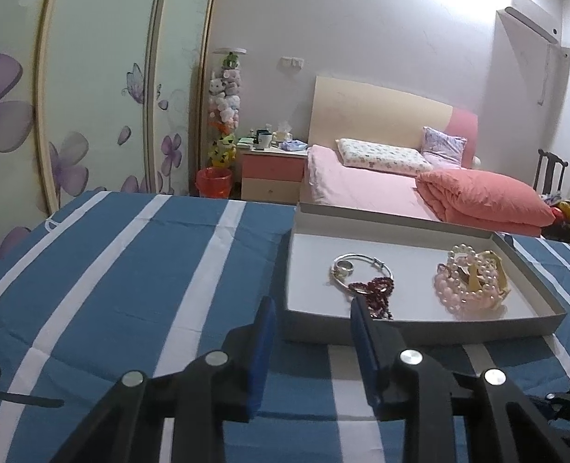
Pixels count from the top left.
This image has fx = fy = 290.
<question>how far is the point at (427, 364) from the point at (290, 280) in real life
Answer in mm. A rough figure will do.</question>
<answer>approx. 223 mm</answer>
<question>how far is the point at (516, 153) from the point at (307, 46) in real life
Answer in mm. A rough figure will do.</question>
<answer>approx. 2282 mm</answer>
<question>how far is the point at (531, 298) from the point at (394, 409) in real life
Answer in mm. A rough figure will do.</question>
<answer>approx. 358 mm</answer>
